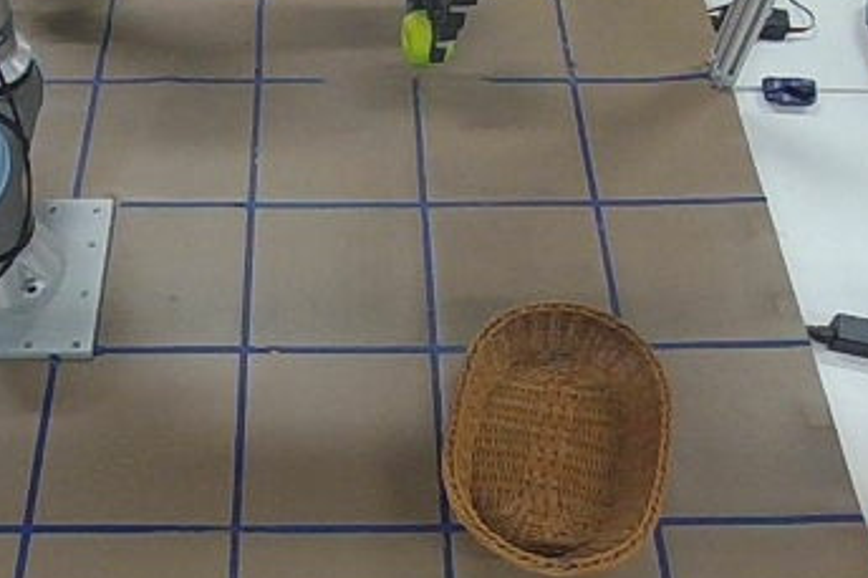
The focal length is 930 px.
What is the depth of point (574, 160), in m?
1.342
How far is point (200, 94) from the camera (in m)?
1.401
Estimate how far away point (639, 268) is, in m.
1.244
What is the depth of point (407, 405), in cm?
114.2
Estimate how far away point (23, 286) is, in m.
1.169
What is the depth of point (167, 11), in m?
1.499
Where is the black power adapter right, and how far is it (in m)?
(851, 334), 1.256 m
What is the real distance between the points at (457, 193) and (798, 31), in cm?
74.6
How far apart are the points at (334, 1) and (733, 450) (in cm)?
93.5
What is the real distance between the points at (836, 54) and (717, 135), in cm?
39.4
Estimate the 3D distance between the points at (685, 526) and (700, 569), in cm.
5.1
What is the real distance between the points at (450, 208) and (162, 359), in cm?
45.2
